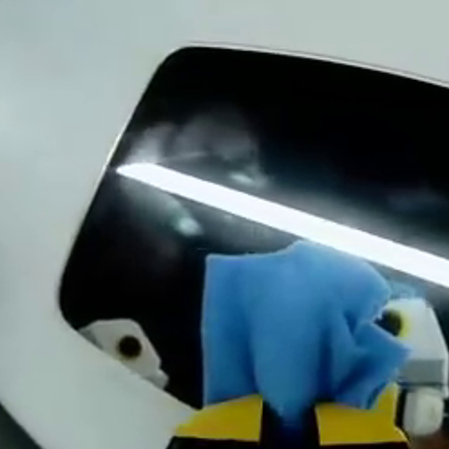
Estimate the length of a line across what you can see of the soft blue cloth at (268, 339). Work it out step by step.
Physical size ≈ 5.2 cm
Edge pixels: (203, 350), (373, 322)
Size in pixels = √((373 − 203)² + (350 − 322)²) = 172 px
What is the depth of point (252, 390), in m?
0.105
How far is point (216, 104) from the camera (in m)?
0.174
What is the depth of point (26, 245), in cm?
19.8
